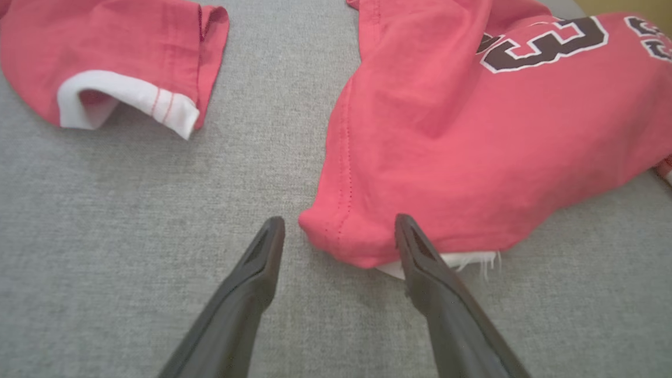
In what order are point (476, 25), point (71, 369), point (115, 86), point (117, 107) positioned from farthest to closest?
point (476, 25), point (117, 107), point (115, 86), point (71, 369)

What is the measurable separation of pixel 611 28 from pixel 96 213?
1.048 feet

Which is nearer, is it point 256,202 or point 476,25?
point 256,202

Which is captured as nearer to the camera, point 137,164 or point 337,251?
point 337,251

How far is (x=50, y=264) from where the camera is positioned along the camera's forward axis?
0.104 meters

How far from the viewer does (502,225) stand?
11.8cm

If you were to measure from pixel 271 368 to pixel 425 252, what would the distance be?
6.9cm

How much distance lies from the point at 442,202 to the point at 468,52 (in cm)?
12.6

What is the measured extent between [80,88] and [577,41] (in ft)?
0.926

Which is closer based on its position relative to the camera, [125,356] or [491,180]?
[125,356]

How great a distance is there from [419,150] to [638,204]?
0.490ft

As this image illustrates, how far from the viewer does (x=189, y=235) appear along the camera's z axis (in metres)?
0.118

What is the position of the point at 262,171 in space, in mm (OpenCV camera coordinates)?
(-36, -8, 139)

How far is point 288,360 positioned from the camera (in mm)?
101

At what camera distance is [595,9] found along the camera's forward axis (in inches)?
24.51

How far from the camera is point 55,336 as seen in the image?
0.093 metres

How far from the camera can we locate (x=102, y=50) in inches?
5.46

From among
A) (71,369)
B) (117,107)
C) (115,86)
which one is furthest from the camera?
(117,107)

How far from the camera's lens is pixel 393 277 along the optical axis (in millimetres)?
121

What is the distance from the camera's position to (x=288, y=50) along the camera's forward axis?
20.2 centimetres

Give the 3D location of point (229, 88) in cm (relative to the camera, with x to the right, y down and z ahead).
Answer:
(-6.3, -5.9, 16.9)

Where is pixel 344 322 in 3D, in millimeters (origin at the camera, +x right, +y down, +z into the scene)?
(3, 53, 110)

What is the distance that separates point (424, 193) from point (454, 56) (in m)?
0.118
